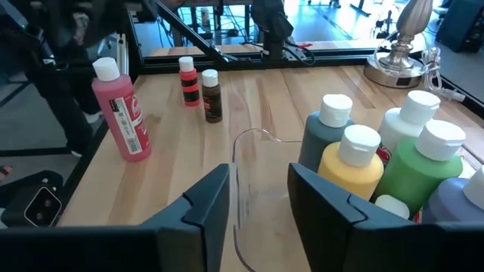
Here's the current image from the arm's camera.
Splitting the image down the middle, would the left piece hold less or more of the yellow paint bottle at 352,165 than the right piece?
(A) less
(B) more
A
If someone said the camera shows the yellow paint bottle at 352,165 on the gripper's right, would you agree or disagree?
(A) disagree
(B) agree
B
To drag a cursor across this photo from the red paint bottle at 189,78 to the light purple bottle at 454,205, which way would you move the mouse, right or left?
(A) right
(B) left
A
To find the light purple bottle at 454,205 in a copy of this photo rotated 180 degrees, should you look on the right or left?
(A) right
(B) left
B
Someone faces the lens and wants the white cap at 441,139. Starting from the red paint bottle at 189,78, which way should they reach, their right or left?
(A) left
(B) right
A
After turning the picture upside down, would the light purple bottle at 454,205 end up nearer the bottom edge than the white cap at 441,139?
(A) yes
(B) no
B
